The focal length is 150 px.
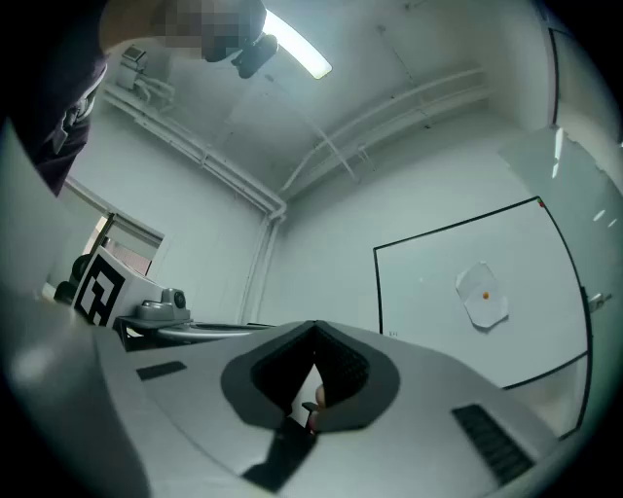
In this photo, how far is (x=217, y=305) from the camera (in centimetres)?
147.9

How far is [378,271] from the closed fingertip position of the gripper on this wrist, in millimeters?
896

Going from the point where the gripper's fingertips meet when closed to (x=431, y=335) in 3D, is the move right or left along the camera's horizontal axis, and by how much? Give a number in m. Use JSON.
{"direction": "right", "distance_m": 0.590}

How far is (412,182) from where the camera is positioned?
1.330 metres

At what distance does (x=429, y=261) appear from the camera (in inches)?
27.49

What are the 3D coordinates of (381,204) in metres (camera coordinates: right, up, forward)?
(0.756, 0.486, 1.503)

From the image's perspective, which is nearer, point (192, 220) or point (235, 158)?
point (192, 220)

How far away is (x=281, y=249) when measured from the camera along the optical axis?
2484 mm

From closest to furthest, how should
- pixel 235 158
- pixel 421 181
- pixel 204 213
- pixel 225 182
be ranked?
pixel 421 181 → pixel 204 213 → pixel 225 182 → pixel 235 158

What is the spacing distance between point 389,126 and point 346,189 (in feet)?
3.427

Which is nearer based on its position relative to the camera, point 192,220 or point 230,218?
point 192,220

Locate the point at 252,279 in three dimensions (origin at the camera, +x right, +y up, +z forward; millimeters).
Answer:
(-820, -425, 1901)

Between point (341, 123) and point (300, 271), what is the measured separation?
85.91 inches

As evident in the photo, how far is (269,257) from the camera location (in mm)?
2166

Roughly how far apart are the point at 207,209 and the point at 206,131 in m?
1.456

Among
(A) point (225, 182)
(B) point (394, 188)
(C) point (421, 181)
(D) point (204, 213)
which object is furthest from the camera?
(A) point (225, 182)

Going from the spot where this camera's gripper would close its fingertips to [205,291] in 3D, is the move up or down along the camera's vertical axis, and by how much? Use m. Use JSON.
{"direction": "down", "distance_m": 0.436}

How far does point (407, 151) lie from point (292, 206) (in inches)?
88.54

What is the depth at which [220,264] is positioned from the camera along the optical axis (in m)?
1.647

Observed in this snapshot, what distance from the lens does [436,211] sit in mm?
1052

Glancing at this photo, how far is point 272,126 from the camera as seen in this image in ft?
5.889

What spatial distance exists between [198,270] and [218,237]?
1.634ft

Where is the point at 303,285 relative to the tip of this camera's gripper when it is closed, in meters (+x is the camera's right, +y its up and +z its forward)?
(-0.110, -0.403, 1.670)

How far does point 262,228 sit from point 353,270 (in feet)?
5.048

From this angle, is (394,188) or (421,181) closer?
(421,181)

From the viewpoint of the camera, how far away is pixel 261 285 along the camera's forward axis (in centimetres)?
194.1

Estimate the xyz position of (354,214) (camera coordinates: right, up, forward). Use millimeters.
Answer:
(509, 414, 1715)
